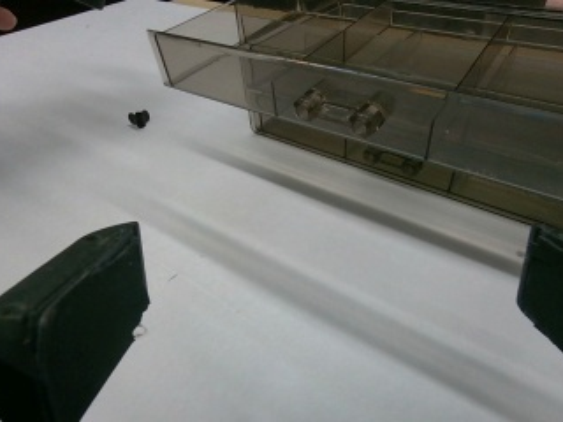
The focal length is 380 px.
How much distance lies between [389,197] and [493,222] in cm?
5.9

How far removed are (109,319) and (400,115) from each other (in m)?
0.116

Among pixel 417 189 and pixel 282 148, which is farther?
pixel 282 148

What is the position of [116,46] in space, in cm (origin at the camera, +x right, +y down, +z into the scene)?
(-20.1, -20.1, 47.3)

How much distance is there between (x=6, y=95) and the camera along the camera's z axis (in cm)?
38.3

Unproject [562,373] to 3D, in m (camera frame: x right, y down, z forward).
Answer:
(0.111, 0.065, 0.146)

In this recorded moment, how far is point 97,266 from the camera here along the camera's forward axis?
0.069 metres

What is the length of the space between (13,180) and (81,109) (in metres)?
0.103

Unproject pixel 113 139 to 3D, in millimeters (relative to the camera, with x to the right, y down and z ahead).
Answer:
(-132, -56, 306)

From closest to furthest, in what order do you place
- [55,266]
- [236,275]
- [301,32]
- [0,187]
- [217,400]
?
[55,266] < [217,400] < [236,275] < [301,32] < [0,187]

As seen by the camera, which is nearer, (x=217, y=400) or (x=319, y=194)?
(x=217, y=400)

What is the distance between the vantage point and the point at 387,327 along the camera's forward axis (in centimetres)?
16.7

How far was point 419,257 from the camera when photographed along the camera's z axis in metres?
0.195

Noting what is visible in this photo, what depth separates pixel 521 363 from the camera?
15.0 cm

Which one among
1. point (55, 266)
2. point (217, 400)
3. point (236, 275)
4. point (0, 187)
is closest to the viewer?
point (55, 266)

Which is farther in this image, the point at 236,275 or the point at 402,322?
the point at 236,275

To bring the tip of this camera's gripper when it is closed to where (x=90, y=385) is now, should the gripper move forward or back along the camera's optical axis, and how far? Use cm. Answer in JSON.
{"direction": "back", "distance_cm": 4.5}

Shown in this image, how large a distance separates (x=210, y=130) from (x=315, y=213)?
0.130m

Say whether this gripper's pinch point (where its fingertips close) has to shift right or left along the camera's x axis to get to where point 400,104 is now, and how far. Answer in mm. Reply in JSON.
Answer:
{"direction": "right", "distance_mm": 30}

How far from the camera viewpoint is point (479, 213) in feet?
0.706

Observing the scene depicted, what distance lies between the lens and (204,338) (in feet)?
0.561

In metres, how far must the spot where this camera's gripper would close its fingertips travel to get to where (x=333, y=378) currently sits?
0.074

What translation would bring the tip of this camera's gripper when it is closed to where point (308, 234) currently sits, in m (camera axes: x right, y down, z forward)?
(0.002, 0.007, 0.101)

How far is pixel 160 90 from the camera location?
0.370m

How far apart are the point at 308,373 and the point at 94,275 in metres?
0.113

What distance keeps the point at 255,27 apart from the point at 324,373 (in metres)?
0.201

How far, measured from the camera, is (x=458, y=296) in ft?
0.578
